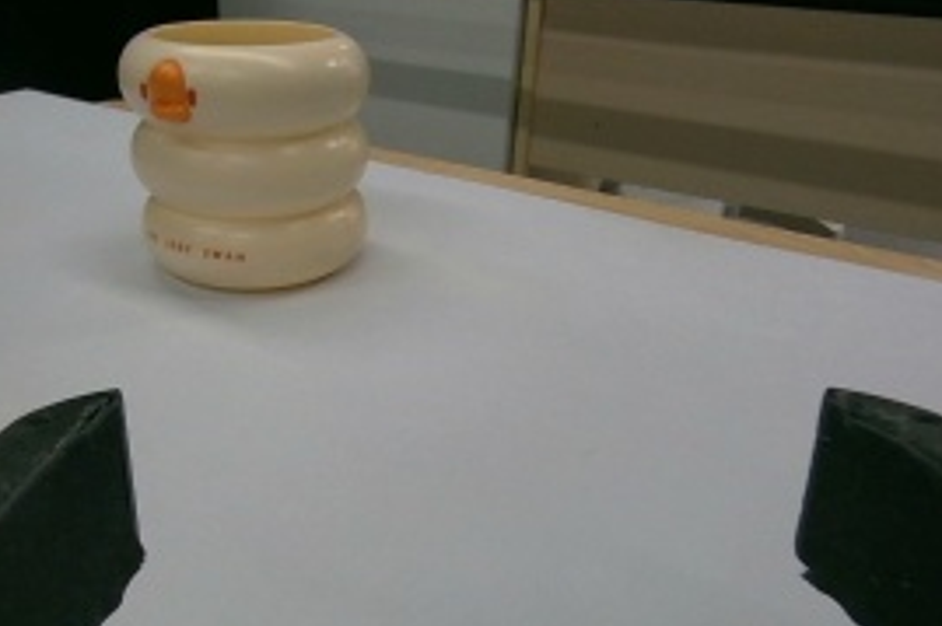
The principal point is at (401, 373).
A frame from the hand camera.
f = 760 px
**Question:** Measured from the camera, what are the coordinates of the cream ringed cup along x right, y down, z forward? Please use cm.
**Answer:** (-5.9, -9.4, 28.7)

